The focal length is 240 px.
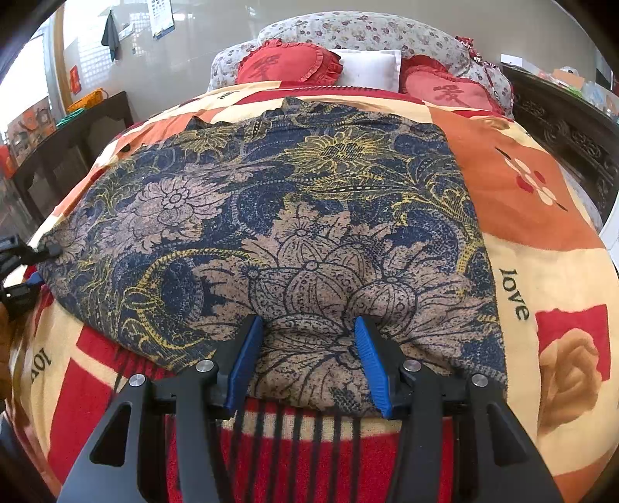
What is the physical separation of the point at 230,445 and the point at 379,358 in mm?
82

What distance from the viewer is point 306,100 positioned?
0.283m

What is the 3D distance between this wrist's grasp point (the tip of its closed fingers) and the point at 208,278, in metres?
0.067

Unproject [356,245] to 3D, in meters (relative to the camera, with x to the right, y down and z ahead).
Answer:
(0.028, -0.009, 0.141)

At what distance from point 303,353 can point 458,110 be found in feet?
1.903

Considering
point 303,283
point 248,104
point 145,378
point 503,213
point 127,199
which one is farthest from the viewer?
point 248,104

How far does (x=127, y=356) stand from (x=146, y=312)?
3.6 centimetres

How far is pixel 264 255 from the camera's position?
0.141 meters

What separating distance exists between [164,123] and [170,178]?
0.778 feet

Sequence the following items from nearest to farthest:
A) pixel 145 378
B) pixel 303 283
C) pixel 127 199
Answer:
1. pixel 145 378
2. pixel 303 283
3. pixel 127 199

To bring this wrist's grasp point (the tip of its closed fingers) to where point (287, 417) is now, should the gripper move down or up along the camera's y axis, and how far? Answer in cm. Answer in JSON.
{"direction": "down", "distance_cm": 3.8}

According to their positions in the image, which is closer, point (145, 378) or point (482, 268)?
point (145, 378)

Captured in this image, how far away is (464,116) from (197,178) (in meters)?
0.519

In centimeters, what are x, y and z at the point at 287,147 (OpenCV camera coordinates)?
(-2.3, -11.7, 22.8)

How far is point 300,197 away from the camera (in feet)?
0.569

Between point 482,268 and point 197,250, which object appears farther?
point 197,250

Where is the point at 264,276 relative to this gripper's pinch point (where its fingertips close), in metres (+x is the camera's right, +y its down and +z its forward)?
(-0.027, -0.027, 0.002)

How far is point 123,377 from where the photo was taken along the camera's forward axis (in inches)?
4.02

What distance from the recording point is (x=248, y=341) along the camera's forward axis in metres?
0.096

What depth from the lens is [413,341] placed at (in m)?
0.110

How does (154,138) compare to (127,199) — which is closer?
(127,199)

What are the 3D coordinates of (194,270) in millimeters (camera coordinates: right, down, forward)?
(-72, 7, 136)

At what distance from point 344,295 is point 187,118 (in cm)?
41.4

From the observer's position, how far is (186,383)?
6.6 cm

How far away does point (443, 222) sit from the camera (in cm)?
14.1

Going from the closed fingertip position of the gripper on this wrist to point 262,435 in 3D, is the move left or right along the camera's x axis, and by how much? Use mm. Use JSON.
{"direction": "left", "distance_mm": 23}

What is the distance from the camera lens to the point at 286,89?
0.384 m
